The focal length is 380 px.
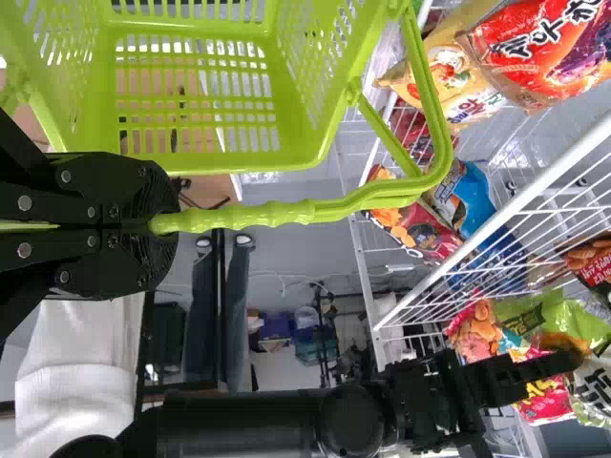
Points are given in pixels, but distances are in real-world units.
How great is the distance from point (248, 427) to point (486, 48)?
463 mm

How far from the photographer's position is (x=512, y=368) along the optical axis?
44.7 centimetres

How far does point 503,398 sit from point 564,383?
0.596ft

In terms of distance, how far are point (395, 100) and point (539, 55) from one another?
202mm

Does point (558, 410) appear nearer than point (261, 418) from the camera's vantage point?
No

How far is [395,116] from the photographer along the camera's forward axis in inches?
27.27

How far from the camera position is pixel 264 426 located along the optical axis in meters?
0.373

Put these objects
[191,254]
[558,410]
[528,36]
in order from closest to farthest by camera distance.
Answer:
[528,36] < [558,410] < [191,254]

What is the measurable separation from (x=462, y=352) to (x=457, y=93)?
0.489 metres

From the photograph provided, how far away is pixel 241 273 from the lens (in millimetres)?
2266

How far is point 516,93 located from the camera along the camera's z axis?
437mm

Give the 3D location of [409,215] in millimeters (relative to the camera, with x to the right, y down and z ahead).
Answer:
(199, -19, 717)

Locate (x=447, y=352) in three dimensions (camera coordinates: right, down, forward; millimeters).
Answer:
(178, 160, 467)

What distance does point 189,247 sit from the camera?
255.1cm

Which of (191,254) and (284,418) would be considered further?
(191,254)

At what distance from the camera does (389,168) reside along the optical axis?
732 mm

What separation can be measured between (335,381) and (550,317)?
3213 millimetres

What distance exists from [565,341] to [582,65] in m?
0.346

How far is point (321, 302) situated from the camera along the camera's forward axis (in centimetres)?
354.6

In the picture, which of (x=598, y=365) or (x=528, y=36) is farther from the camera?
(x=598, y=365)

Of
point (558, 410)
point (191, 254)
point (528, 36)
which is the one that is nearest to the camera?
point (528, 36)

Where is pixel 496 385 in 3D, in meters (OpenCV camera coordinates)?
(0.226, 0.188, 0.437)

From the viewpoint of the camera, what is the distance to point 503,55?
0.393 m
